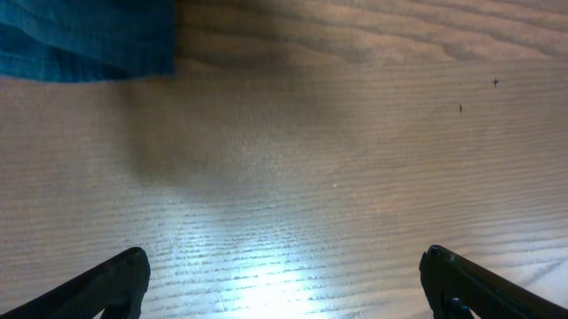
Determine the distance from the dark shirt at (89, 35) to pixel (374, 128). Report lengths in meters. 0.176 metres
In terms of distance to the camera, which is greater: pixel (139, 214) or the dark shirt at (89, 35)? pixel (139, 214)
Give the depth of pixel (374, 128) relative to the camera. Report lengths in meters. 0.206 metres
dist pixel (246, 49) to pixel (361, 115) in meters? 0.090 metres
